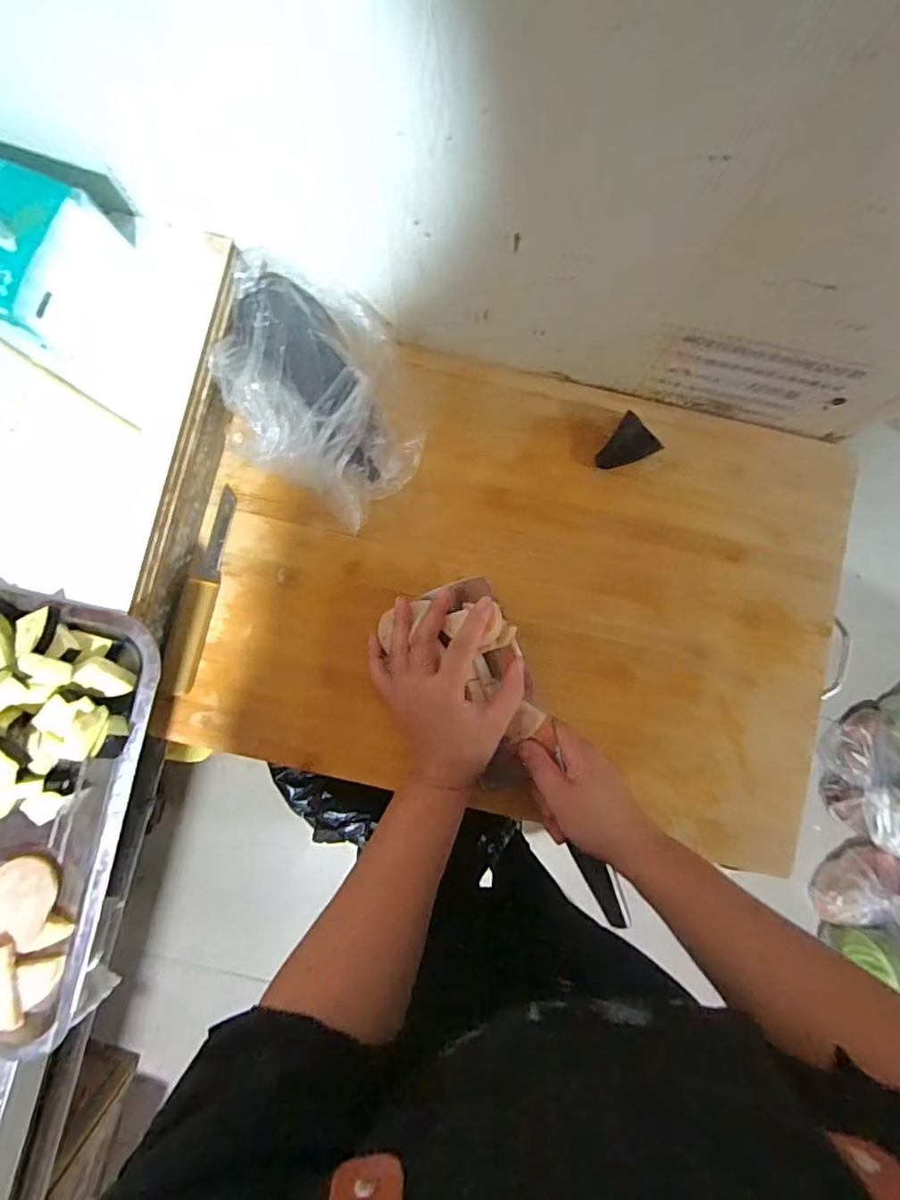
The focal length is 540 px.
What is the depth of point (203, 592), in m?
0.444
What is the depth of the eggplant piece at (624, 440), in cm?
46.2
